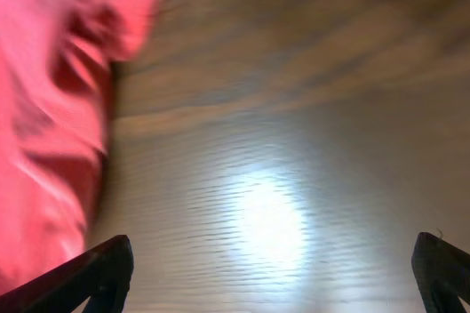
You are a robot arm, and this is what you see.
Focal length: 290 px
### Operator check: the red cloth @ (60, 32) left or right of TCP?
Left.

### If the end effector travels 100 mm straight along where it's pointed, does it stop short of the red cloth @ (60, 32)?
Yes.

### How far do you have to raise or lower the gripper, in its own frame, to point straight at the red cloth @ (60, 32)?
Up 64 mm.

